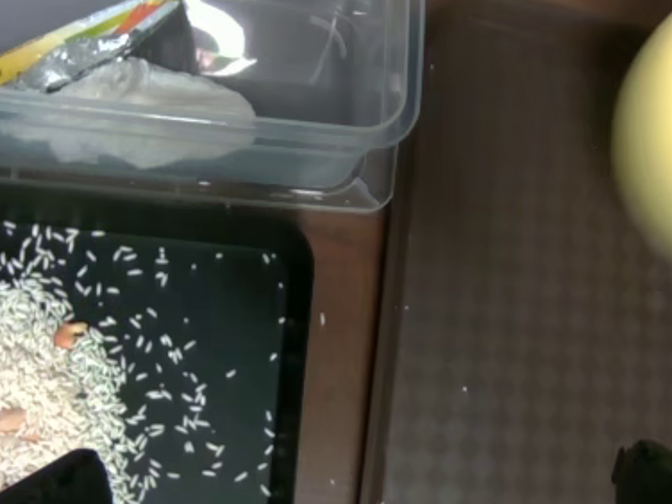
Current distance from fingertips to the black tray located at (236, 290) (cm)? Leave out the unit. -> 23.0
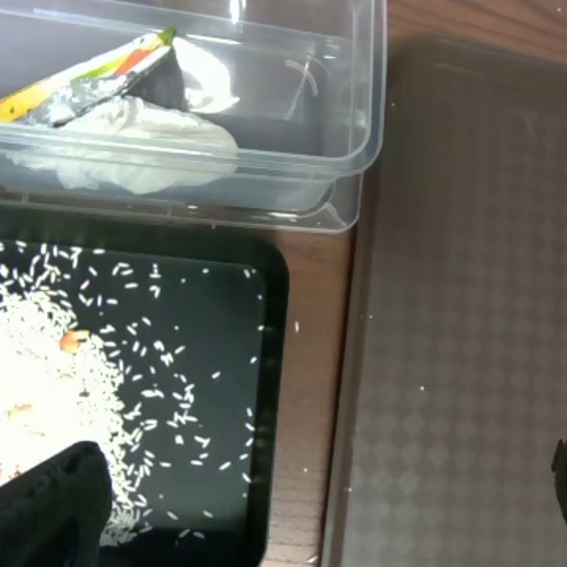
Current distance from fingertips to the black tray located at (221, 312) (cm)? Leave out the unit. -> 22.8
